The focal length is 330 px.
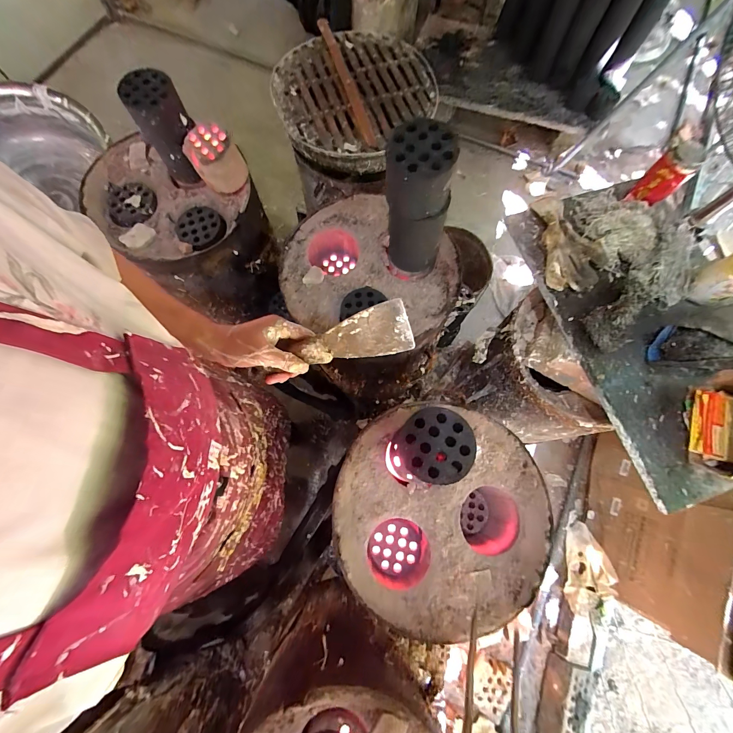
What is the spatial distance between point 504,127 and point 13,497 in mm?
2321

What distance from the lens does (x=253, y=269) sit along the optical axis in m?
0.801

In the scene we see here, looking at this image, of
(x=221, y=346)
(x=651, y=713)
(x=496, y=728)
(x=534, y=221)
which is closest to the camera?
(x=221, y=346)

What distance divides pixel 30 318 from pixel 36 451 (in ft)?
0.243

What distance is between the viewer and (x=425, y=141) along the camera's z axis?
460 mm

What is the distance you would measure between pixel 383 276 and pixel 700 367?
23.83 inches

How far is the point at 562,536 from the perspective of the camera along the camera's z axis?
1279 millimetres

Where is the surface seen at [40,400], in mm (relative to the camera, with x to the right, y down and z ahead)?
(-179, 18, 182)

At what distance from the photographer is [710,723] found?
1.224 m

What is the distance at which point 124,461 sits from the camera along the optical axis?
9.23 inches

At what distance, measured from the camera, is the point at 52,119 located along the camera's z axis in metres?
0.960

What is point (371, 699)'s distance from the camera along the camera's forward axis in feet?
1.620

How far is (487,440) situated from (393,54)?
94.0cm

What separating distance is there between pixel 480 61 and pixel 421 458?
2.166 meters

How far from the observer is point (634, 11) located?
4.983 feet

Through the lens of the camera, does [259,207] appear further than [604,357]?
Yes

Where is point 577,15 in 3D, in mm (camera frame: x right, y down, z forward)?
(1136, -1891, 1789)

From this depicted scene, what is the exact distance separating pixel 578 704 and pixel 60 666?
157.4 cm

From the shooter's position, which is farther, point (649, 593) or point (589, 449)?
point (589, 449)

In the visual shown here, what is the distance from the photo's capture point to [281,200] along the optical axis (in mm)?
1649

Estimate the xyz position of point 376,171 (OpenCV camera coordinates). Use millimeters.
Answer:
(23, -468, 796)

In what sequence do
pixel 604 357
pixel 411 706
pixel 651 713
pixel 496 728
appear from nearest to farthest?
1. pixel 411 706
2. pixel 604 357
3. pixel 496 728
4. pixel 651 713

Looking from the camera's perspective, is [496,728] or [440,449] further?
[496,728]
